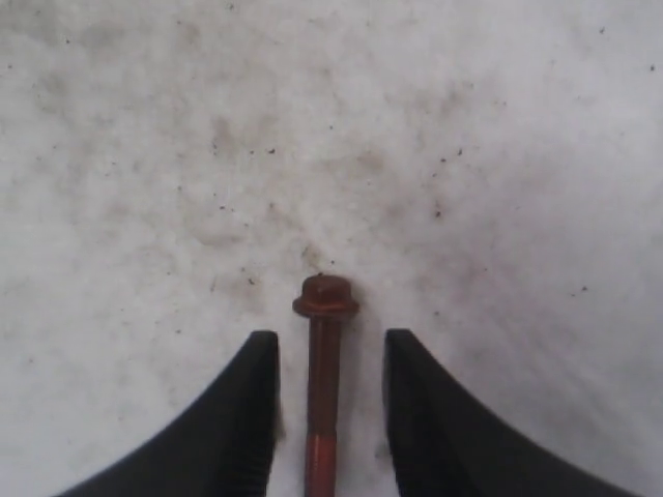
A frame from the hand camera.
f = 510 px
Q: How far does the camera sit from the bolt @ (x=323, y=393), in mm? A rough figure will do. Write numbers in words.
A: one hundred fifty-six millimetres
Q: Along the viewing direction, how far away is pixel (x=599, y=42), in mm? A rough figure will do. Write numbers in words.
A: one hundred fifty-two millimetres
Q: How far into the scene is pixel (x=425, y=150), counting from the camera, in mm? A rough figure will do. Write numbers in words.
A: one hundred fifty-nine millimetres
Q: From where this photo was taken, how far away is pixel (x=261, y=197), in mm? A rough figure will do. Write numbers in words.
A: one hundred sixty-four millimetres
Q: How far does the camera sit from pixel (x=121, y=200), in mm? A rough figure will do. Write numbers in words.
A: one hundred sixty-seven millimetres
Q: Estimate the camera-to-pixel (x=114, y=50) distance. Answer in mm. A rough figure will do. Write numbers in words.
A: one hundred sixty-four millimetres
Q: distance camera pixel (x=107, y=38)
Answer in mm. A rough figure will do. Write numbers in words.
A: one hundred sixty-four millimetres
